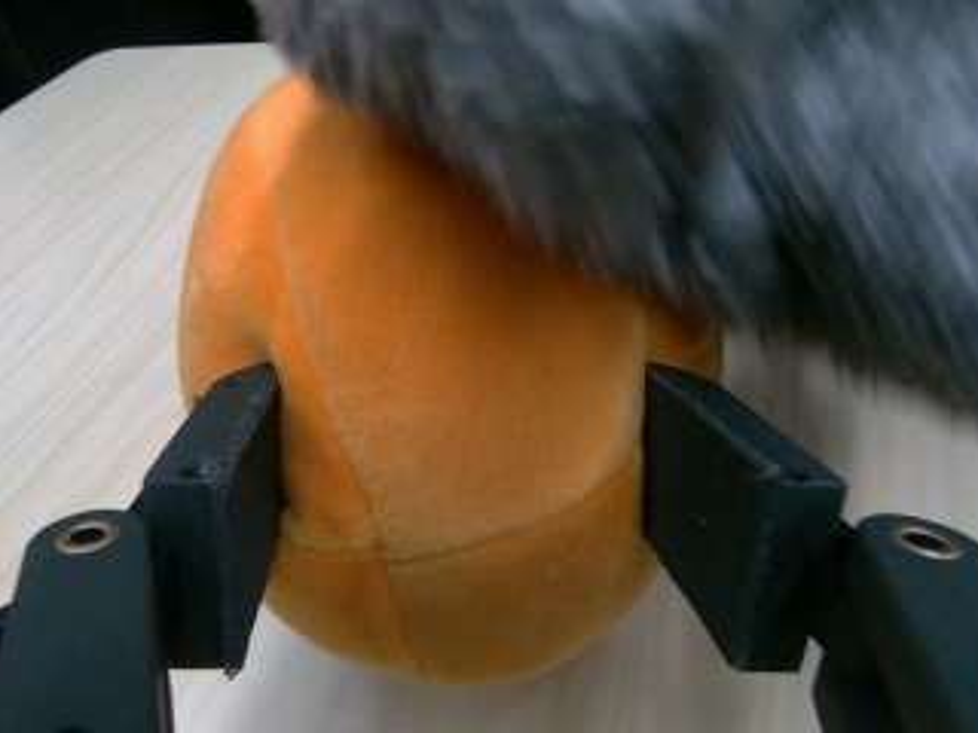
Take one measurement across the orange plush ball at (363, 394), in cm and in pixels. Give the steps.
Physical size ≈ 8.1 cm
Edges: (184, 284), (652, 572)
Size in pixels = √((652 - 184)² + (572 - 284)²) = 550 px
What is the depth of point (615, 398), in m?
0.089
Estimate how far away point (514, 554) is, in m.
0.084
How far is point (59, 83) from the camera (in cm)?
52.8
